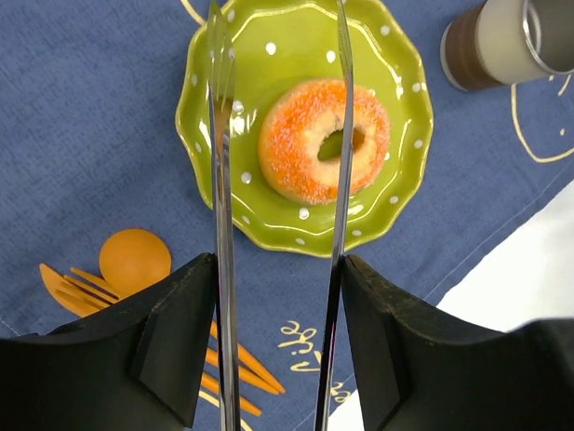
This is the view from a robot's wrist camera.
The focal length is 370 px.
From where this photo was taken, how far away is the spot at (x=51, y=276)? In this image, the depth of the spot at (x=51, y=276) is roughly 22.2 centimeters.
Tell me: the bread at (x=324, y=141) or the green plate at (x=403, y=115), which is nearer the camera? Out of the bread at (x=324, y=141) and the green plate at (x=403, y=115), closest to the camera is the bread.
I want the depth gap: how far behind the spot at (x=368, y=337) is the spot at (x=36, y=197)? The spot at (x=36, y=197) sits deeper in the scene than the spot at (x=368, y=337), by 11.5 centimeters.
